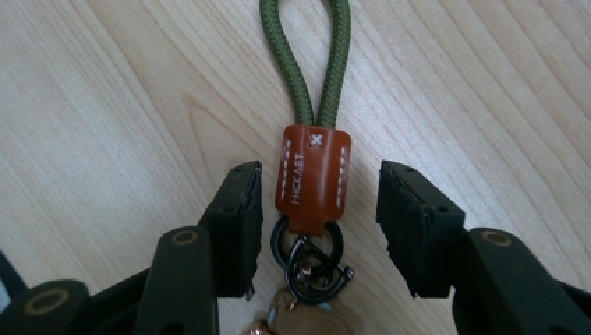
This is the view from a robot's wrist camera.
At what distance from the camera does the spot at pixel column 290, row 284 appear?
11.5 centimeters

please estimate depth for the spot at pixel column 80, row 81
12.2 centimeters

The spot at pixel column 240, row 219 is less than 3.4 centimeters from camera, true?
No

Need depth of the spot at pixel column 332, row 218 from the camera.
10.9 centimeters

I want the one farther from the camera, the spot at pixel column 42, row 307 or the spot at pixel column 213, row 143.
The spot at pixel column 213, row 143

Camera-to-spot at pixel column 73, row 311 range?
5.0 centimeters

how far apart the spot at pixel column 42, row 307 and the spot at pixel column 240, row 219
3.8 centimeters

what's the real distance the spot at pixel column 332, row 218 to the spot at pixel column 80, row 81
11.4 centimeters

